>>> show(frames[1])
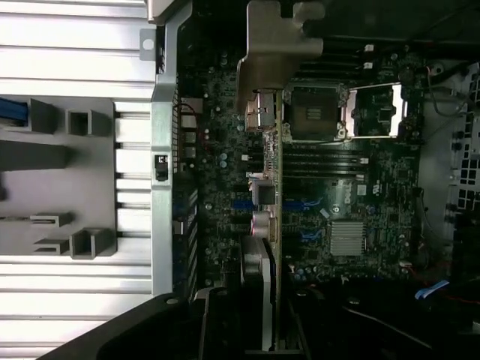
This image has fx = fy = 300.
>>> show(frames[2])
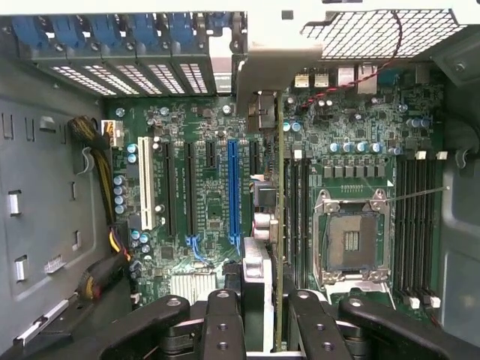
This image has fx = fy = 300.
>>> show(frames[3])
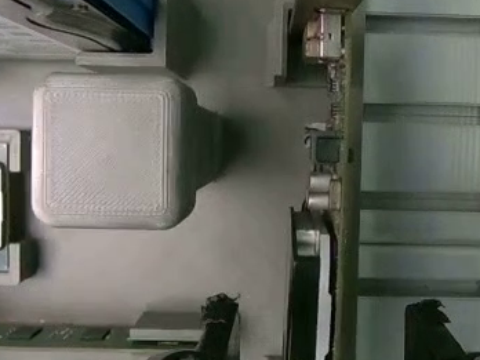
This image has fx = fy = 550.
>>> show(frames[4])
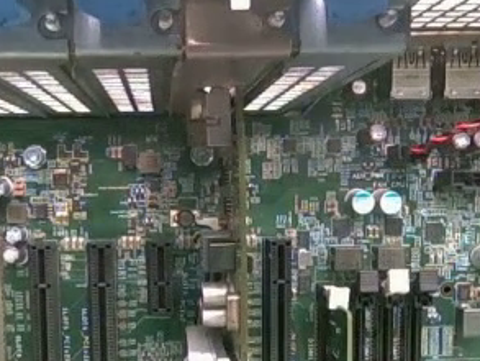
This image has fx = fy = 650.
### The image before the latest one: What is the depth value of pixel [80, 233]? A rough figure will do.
approximately 25cm

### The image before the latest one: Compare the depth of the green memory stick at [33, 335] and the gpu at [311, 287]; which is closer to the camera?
the gpu

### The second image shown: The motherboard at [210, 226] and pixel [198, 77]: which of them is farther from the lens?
the motherboard at [210, 226]

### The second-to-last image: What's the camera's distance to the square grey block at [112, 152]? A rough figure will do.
approximately 10cm

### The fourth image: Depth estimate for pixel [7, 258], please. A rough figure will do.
approximately 21cm

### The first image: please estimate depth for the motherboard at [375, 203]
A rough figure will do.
approximately 39cm

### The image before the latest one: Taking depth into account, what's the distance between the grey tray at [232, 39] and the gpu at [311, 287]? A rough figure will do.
approximately 12cm

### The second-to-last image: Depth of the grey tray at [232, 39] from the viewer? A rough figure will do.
approximately 24cm

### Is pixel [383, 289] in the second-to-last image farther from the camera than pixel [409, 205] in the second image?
nope

